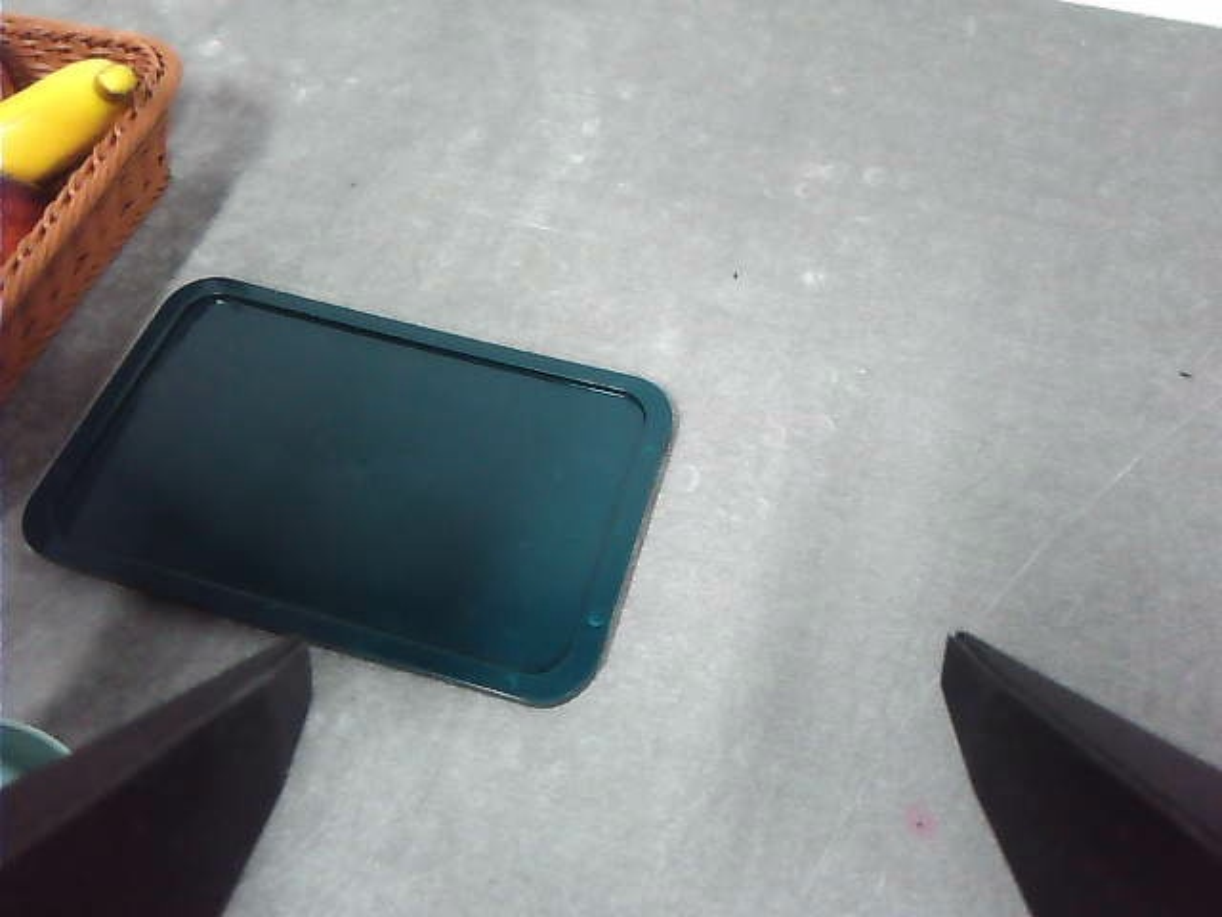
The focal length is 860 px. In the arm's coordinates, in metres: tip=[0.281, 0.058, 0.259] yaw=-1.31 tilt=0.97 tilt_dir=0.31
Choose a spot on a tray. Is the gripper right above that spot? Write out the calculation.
Tray: at (363, 478)
Spot straight below the gripper: (665, 895)
Error right in the image ≈ -0.137 m
Error up in the image ≈ 0.169 m
Image right, in the arm's axes = (cos(yaw), sin(yaw)) = (cos(-1.31), sin(-1.31)) = (0.258, -0.966)
Image up, in the arm's axes = (-sin(yaw), cos(yaw)) = (0.966, 0.258)
Move = error right * image right + error up * image up = -0.137 * (0.258, -0.966) + 0.169 * (0.966, 0.258) = (0.128, 0.176) m
Goal = tip + move = (0.281, 0.058) + (0.128, 0.176) = (0.409, 0.234) m
Distance to move = sqrt(0.128^2 + 0.176^2) = 0.218 m
Lined up (within 0.02 m)? 0.218 >= 0.02, so no
